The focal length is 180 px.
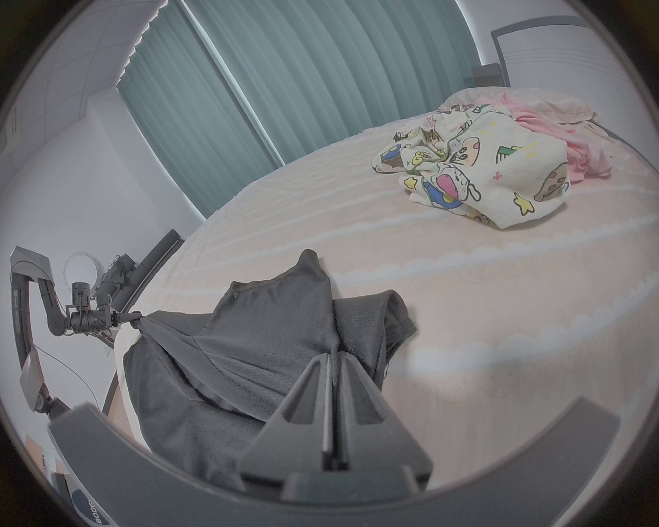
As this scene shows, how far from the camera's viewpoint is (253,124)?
1.245 meters

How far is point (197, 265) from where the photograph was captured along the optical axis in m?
0.444

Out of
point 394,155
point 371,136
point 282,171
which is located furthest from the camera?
point 282,171

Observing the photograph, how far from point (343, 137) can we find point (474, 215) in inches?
57.18

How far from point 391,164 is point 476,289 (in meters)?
0.263

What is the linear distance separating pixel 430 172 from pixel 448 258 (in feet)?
0.373

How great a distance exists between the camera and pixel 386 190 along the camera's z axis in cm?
26.1

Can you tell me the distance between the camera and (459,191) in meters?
0.134

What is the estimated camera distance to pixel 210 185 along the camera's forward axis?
1.775m

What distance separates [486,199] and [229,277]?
1.185 feet

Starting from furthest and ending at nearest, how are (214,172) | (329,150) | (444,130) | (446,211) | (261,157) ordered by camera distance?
(214,172) > (261,157) > (329,150) > (444,130) > (446,211)

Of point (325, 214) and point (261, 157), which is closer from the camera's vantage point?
point (325, 214)

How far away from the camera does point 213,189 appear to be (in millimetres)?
1821

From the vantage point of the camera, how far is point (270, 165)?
152.8cm

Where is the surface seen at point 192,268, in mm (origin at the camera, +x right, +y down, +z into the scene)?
(-403, 15, 447)

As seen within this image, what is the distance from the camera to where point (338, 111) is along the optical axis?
109.8 cm

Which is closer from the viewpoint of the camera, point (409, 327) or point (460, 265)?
point (409, 327)

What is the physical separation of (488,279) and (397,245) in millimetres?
88

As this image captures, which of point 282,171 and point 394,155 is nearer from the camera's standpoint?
point 394,155

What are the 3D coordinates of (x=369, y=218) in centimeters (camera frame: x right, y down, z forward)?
(5.2, -5.9, 22.6)

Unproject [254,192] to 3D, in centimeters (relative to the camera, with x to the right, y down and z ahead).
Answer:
(-39.1, -37.3, 85.9)

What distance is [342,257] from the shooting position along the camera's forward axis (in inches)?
7.69

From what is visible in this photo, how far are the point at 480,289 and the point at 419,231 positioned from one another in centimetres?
8.6
